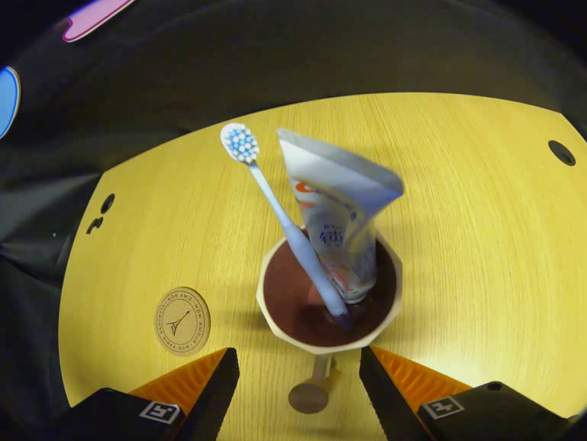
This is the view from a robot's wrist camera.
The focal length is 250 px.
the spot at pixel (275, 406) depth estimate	17 centimetres
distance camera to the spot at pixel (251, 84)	32 centimetres
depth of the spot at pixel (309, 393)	9 centimetres
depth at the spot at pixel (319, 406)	9 centimetres
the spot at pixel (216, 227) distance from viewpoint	30 centimetres
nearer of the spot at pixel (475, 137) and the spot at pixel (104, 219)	The spot at pixel (475, 137)
